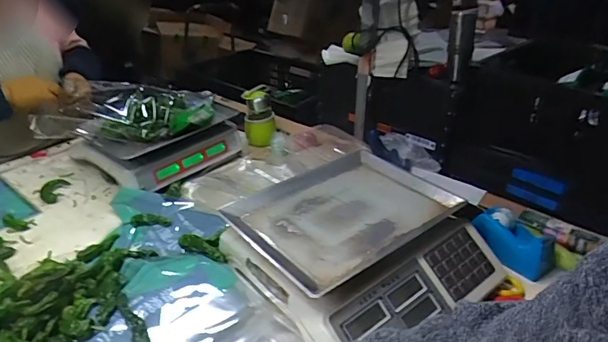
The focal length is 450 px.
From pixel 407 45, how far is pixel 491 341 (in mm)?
831

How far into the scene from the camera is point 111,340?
602 millimetres

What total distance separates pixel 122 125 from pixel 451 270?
2.352 feet

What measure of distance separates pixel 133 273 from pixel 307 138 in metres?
0.490

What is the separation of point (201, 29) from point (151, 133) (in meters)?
1.845

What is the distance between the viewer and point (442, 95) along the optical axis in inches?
40.08

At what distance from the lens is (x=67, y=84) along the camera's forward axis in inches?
41.11

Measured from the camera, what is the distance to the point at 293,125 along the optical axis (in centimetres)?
124.6

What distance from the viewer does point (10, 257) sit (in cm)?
80.3

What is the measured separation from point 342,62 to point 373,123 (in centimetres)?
18.3

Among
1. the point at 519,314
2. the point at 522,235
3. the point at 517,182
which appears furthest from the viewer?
the point at 517,182

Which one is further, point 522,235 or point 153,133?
point 153,133

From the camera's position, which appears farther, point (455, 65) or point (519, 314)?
point (455, 65)

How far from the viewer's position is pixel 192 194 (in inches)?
38.13

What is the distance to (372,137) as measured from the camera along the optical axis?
1.055m

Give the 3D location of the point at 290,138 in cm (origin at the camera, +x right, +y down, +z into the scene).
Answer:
(-3.4, -8.1, 111.1)

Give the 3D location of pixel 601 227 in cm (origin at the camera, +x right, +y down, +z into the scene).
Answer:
(60.9, 11.5, 91.2)

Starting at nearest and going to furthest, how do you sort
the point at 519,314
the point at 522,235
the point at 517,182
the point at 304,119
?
the point at 519,314 < the point at 522,235 < the point at 517,182 < the point at 304,119

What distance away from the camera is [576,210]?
2.964ft

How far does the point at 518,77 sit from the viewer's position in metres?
1.019

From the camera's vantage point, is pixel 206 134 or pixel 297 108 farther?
pixel 297 108

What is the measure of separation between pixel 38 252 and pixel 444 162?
859mm

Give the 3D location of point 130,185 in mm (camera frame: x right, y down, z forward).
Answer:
(-362, 30, 930)
